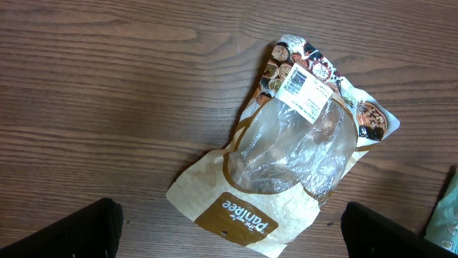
Prompt: Estimate how far the white label at (x=304, y=92) sits to the left or right of the gripper tips. Report lengths in metres. Digits only. Use signs: + is left.
Response: -0.070

Prompt: does the gripper's pointing line pass within 0.04 metres of the bag at (x=252, y=192)
Return a boolean.
Response: False

Prompt: How far must I push the gripper forward so the fingertips line up with the white label at (x=304, y=92) in metres? Digits only.
Response: 0.139

